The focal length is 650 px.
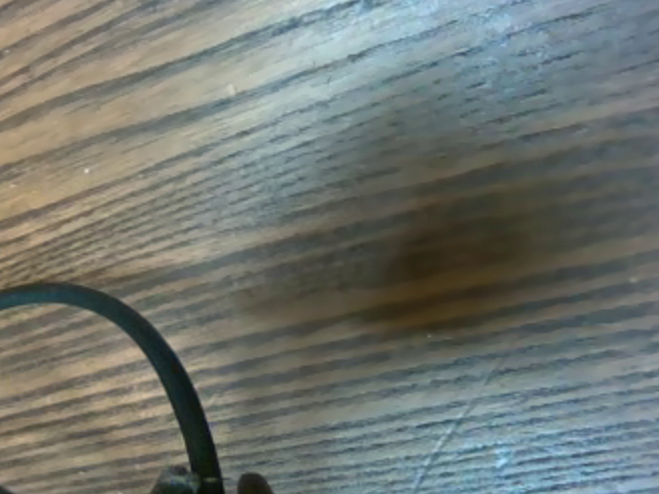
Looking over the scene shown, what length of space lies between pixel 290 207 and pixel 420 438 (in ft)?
0.165

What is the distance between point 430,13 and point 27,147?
0.083 m

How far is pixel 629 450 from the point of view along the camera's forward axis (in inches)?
4.75

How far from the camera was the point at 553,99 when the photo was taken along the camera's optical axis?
11.4 centimetres

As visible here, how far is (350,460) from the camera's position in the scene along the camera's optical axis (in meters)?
0.129

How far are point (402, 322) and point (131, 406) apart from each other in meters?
0.060

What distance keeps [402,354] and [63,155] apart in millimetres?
79

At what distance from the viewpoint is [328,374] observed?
0.417ft

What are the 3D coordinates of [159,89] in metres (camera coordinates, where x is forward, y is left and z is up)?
(0.123, 0.033, 0.030)

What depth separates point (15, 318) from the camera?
13.6cm

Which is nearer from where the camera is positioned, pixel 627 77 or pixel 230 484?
pixel 627 77

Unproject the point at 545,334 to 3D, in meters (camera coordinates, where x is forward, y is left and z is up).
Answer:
(0.120, -0.037, -0.015)

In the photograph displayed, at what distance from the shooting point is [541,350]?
12.0 cm

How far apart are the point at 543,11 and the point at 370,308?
0.057 meters

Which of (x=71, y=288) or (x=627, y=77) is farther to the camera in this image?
(x=71, y=288)

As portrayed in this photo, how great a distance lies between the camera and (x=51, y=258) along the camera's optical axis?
0.133 meters

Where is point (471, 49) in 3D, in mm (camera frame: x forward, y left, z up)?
(114, -23, 33)

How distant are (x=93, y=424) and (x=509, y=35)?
11.3 centimetres

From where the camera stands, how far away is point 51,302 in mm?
134

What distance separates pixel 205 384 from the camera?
5.18 inches
